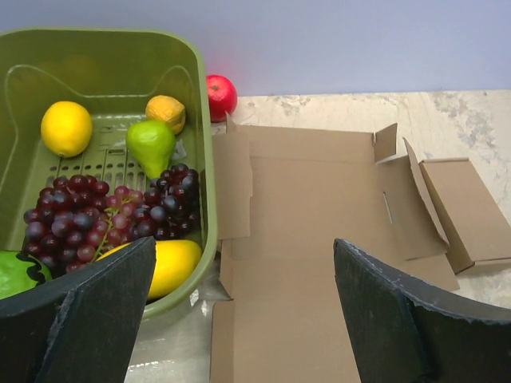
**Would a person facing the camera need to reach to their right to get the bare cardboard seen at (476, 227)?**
No.

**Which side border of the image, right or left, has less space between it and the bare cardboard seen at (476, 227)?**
Right.

